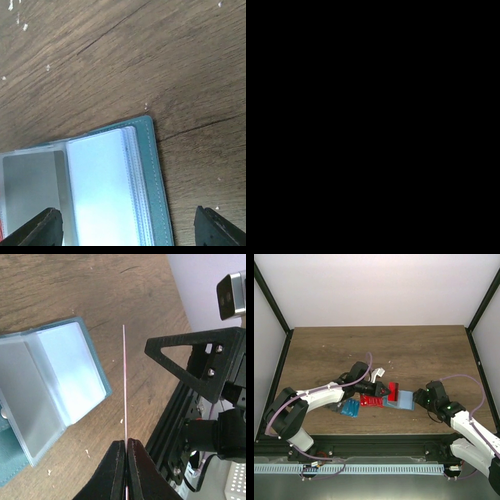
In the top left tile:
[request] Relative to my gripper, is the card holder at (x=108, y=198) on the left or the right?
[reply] Left, no doubt.
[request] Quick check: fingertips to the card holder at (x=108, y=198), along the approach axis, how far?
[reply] 6.3 centimeters or so.
